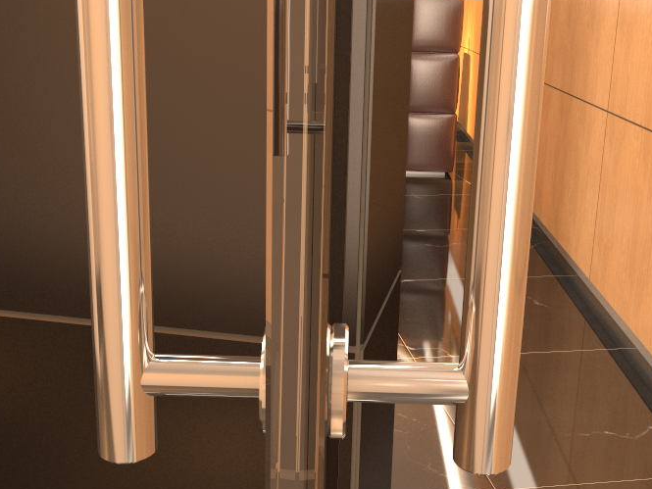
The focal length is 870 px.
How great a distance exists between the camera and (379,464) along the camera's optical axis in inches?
59.4

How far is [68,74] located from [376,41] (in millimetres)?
427

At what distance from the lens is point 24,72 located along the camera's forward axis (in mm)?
1213

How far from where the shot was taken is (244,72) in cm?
114

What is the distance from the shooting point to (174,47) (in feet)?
3.79

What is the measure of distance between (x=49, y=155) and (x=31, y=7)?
202 millimetres

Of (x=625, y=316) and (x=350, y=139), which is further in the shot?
(x=625, y=316)

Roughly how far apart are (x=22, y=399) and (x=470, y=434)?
1145 millimetres

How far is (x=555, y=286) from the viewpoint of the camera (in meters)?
4.48

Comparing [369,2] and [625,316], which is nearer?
[369,2]

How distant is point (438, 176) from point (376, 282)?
602 cm

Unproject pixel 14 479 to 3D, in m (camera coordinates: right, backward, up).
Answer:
(-0.50, -1.40, -0.37)

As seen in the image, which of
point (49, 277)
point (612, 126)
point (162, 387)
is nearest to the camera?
point (162, 387)

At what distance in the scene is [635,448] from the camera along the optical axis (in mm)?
2855

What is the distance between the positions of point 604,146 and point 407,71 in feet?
9.44

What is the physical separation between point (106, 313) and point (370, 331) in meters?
0.97

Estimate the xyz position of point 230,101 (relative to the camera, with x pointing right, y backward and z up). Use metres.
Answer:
(-0.13, -1.16, 0.19)

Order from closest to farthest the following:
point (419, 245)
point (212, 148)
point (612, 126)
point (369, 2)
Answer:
point (369, 2), point (212, 148), point (612, 126), point (419, 245)

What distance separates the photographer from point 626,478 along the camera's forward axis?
8.76ft

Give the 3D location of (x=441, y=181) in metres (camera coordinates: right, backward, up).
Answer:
(0.94, -7.02, 0.51)

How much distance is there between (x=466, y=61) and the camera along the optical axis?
9.28m

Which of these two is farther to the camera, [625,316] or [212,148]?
[625,316]

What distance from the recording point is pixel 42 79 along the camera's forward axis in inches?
47.6
